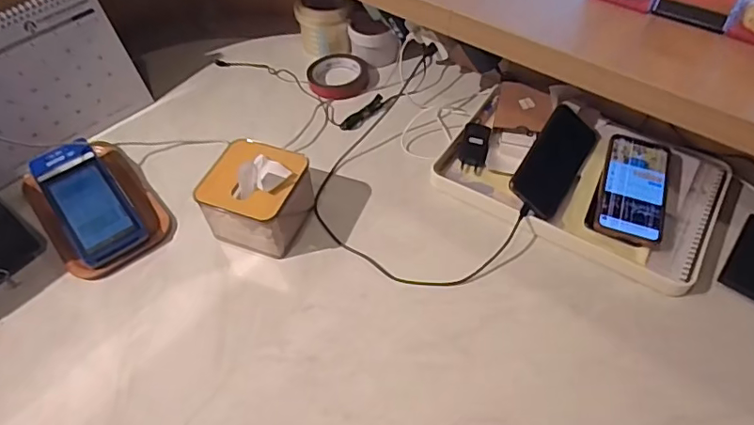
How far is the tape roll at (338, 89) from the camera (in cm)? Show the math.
Endpoints: (306, 77), (369, 77)
Actual size ≈ 10.6 cm
Size in pixels = 369 - 306 = 63 px
Focal length ≈ 530 px
Depth = focal length * actual size / size in pixels = 530 * 10.6 / 63 = 89.2 cm
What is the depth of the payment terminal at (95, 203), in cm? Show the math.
Endpoints: (57, 147), (120, 255)
Actual size ≈ 16.7 cm
Size in pixels = sqrt((120 - 57)^2 + (255 - 147)^2) = 125 px
Depth = focal length * actual size / size in pixels = 530 * 16.7 / 125 = 70.8 cm
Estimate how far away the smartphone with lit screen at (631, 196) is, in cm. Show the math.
Endpoints: (643, 140), (625, 240)
Actual size ≈ 13.0 cm
Size in pixels = sqrt((643 - 625)^2 + (240 - 140)^2) = 102 px
Depth = focal length * actual size / size in pixels = 530 * 13.0 / 102 = 67.5 cm
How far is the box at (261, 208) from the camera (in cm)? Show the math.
Endpoints: (199, 181), (308, 217)
Actual size ≈ 14.5 cm
Size in pixels = sqrt((308 - 199)^2 + (217 - 181)^2) = 115 px
Depth = focal length * actual size / size in pixels = 530 * 14.5 / 115 = 66.8 cm
